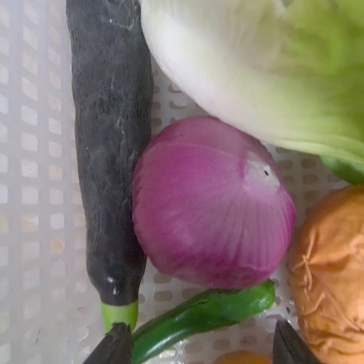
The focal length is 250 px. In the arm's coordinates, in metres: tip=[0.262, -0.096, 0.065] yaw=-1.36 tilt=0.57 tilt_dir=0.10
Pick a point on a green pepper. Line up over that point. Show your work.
Green pepper: at (205, 316)
Spot straight below the gripper: (191, 307)
Error right in the image ≈ 0.007 m
Error up in the image ≈ -0.004 m
Image right, in the arm's axes = (cos(yaw), sin(yaw)) = (cos(-1.36), sin(-1.36)) = (0.209, -0.978)
Image up, in the arm's axes = (-sin(yaw), cos(yaw)) = (0.978, 0.209)
Move = error right × image right + error up × image up = 0.007 × (0.209, -0.978) + (-0.004) × (0.978, 0.209) = (-0.002, -0.008) m
Goal = tip + move = (0.262, -0.096) + (-0.002, -0.008) = (0.260, -0.104) m
Length of the move = √((-0.002)² + (-0.008)²) = 0.008 m
Lined up before the move (within 0.02 m)? 0.008 < 0.02, so yes
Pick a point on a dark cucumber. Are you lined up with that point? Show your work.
Dark cucumber: at (111, 156)
Spot straight below the gripper: (191, 307)
Error right in the image ≈ -0.036 m
Error up in the image ≈ 0.068 m
Image right, in the arm's axes = (cos(yaw), sin(yaw)) = (cos(-1.36), sin(-1.36)) = (0.209, -0.978)
Image up, in the arm's axes = (-sin(yaw), cos(yaw)) = (0.978, 0.209)
Move = error right × image right + error up × image up = -0.036 × (0.209, -0.978) + 0.068 × (0.978, 0.209) = (0.059, 0.049) m
Goal = tip + move = (0.262, -0.096) + (0.059, 0.049) = (0.321, -0.047) m
Length of the move = √(0.059² + 0.049²) = 0.077 m
Lined up (within 0.02 m)? 0.077 ≥ 0.02, so no
